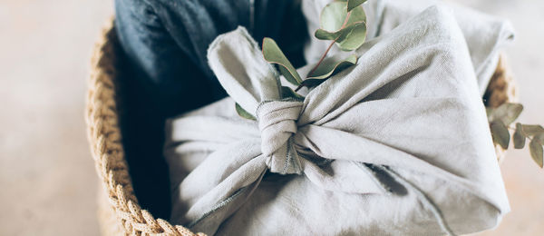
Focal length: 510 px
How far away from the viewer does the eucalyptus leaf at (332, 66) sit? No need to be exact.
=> 454 millimeters
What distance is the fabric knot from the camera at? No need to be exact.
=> 418 millimeters
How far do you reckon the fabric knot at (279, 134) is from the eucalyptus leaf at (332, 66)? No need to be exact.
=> 84 millimeters
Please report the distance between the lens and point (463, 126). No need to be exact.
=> 401 millimeters
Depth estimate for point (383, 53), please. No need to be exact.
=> 432 millimeters
